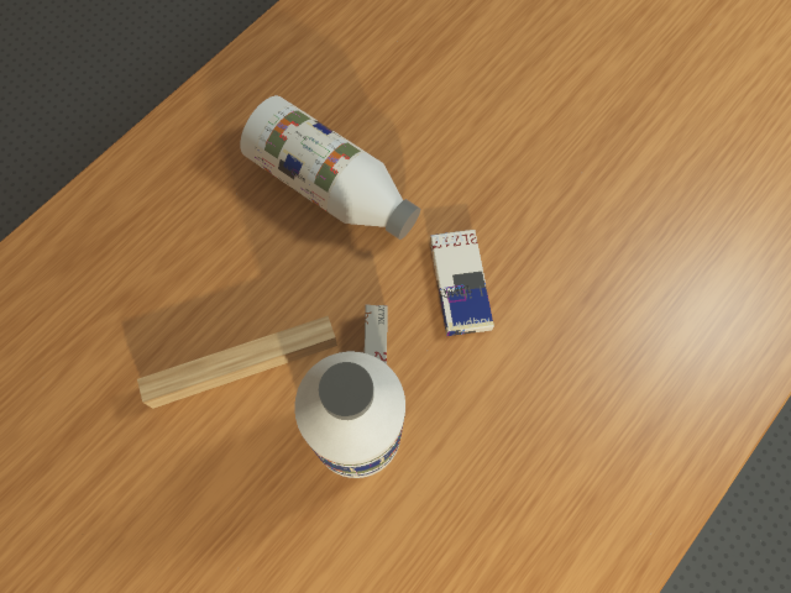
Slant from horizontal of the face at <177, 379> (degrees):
0
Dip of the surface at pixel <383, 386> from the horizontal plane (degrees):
56
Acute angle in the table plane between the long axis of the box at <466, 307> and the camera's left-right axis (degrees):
82
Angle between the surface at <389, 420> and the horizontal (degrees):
57
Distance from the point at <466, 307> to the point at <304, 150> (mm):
177
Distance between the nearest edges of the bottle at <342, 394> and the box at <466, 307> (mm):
69
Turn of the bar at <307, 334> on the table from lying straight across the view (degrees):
20
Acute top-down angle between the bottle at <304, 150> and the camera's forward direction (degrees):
57
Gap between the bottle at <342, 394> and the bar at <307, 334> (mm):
35
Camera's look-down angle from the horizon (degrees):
70
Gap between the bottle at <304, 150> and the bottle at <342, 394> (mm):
118
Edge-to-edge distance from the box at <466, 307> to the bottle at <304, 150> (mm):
16
